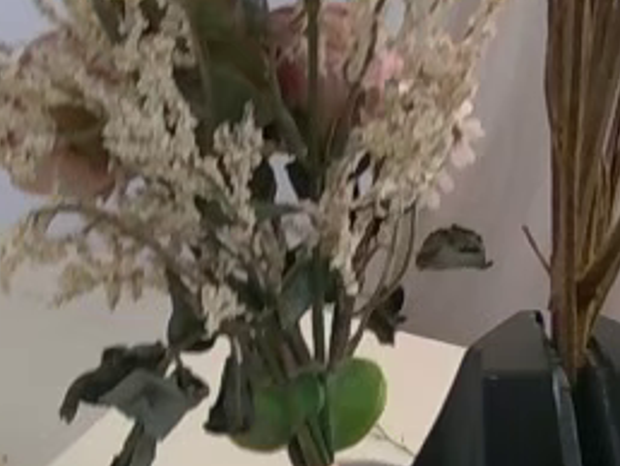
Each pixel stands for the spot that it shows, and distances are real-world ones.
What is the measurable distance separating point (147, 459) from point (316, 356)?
0.157ft

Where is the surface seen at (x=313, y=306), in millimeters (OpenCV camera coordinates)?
(1, 19, 239)

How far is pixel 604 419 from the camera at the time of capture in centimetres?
7.0

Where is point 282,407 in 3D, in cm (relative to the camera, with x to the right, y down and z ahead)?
(-0.6, 4.4, 24.0)

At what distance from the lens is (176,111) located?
0.687ft

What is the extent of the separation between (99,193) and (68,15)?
40 millimetres

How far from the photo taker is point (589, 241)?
0.081 meters

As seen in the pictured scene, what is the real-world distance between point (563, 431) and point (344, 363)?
0.178 metres

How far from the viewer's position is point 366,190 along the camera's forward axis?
22.5 cm

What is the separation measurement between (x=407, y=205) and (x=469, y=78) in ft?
0.122

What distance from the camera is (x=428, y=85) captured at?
22.1 cm

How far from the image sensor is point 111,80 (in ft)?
0.686

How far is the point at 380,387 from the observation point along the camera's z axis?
25.3cm

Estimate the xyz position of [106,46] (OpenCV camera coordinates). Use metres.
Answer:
(-0.041, -0.039, 0.207)

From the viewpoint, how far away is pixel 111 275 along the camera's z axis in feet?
0.734

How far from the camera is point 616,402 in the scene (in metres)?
0.071

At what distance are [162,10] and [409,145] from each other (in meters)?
0.062
